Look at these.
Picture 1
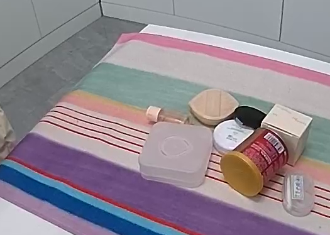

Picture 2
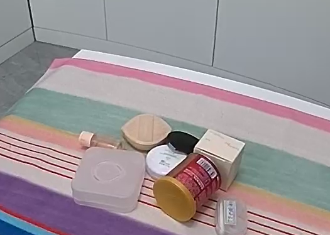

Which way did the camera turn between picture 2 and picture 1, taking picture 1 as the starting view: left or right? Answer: Right.
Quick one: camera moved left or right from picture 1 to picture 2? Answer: Right.
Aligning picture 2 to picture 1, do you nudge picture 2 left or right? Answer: Right.
